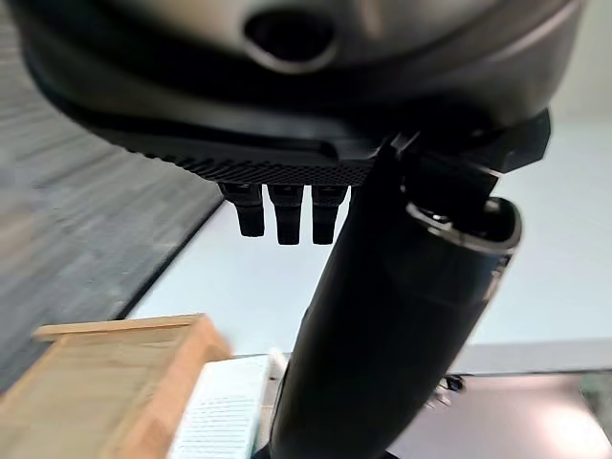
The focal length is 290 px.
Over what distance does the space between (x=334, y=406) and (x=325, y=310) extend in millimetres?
28

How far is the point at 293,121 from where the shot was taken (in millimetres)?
61

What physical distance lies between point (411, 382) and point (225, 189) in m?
0.093

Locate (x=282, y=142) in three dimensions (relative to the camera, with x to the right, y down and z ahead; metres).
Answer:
(-0.008, -0.022, 0.065)

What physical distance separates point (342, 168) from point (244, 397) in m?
0.506

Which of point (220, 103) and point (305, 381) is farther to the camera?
point (305, 381)

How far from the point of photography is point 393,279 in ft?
0.230

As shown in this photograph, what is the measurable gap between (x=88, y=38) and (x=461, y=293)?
0.083m

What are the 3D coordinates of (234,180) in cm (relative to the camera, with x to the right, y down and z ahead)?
(-2.6, -1.9, 9.0)

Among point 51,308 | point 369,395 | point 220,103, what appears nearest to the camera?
point 220,103

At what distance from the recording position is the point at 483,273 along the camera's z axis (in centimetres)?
6.5

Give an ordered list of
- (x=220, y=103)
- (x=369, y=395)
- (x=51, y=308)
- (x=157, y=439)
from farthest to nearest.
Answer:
(x=51, y=308) → (x=157, y=439) → (x=369, y=395) → (x=220, y=103)

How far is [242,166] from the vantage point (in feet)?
0.257

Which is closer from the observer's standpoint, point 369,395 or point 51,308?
point 369,395

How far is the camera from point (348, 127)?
0.203 feet

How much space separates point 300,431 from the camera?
0.308 ft

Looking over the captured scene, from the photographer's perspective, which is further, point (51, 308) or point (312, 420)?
point (51, 308)

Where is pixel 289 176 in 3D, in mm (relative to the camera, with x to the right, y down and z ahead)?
(-9, -19, 84)

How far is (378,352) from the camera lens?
0.076 m

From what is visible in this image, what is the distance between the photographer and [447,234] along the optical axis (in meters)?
0.063

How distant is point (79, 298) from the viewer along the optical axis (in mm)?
799

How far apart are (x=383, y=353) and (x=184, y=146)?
0.069m

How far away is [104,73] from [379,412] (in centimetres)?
9.7
